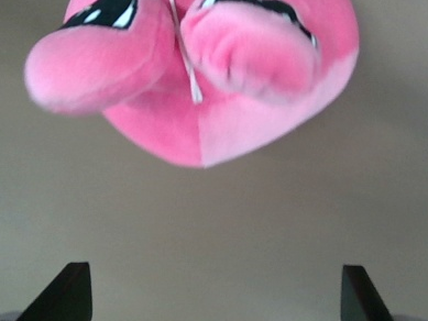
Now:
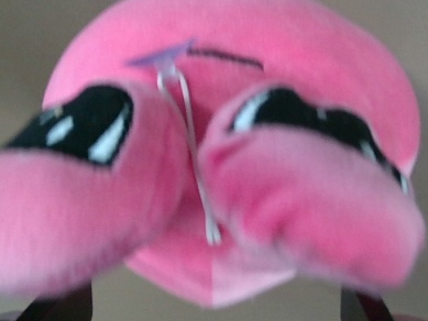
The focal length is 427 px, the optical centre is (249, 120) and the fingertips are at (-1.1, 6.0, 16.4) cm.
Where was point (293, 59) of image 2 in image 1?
out of view
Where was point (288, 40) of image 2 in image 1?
out of view
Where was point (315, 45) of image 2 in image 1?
out of view
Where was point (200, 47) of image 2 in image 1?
out of view
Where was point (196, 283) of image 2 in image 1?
[188, 137]
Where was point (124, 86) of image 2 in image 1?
out of view
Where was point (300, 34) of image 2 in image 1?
out of view
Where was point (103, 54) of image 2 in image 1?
out of view
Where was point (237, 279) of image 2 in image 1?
[218, 135]
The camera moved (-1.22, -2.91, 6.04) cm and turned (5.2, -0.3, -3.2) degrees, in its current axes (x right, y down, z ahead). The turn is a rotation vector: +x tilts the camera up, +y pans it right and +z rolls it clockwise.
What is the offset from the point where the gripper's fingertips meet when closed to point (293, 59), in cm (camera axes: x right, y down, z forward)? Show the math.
In image 1: out of view, so can't triangulate
Depth by eye: about 15.0 cm
Right of the camera = (x - centre x) * depth / focal length = (293 - 249) * 15.0 / 427 = 1.5 cm
Down from the camera = (y - centre y) * depth / focal length = (59 - 120) * 15.0 / 427 = -2.1 cm
From the fingertips = (right, down, depth) - fingertips = (1.5, -2.1, 15.0) - (-1.1, 6.0, 16.4) = (2.6, -8.1, -1.4) cm
Between the fingers? no
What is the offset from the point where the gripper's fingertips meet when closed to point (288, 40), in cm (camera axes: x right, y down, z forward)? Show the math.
In image 1: out of view, so can't triangulate
Depth by eye: about 15.3 cm
Right of the camera = (x - centre x) * depth / focal length = (288 - 249) * 15.3 / 427 = 1.4 cm
Down from the camera = (y - centre y) * depth / focal length = (40 - 120) * 15.3 / 427 = -2.9 cm
From the fingertips = (right, down, depth) - fingertips = (1.4, -2.9, 15.3) - (-1.1, 6.0, 16.4) = (2.5, -8.9, -1.1) cm
Between the fingers? no
